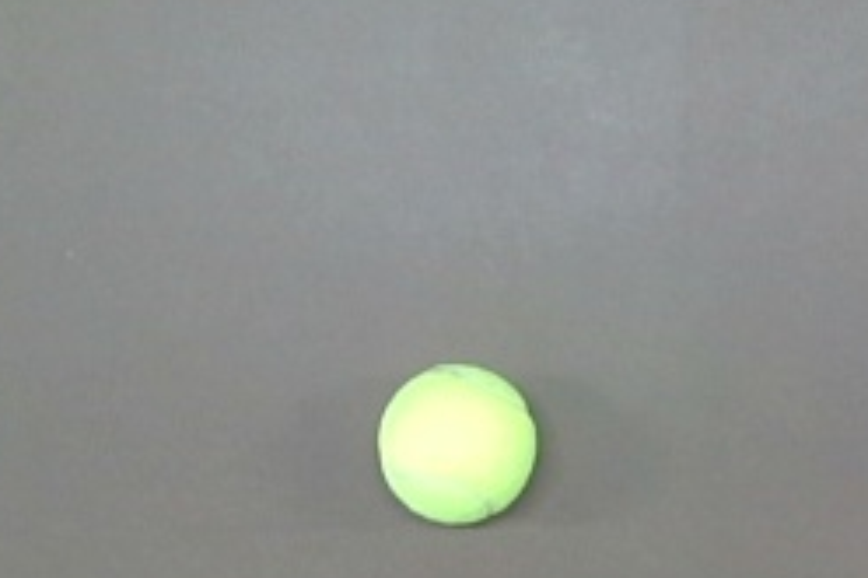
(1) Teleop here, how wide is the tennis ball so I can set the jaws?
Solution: 6.3 cm
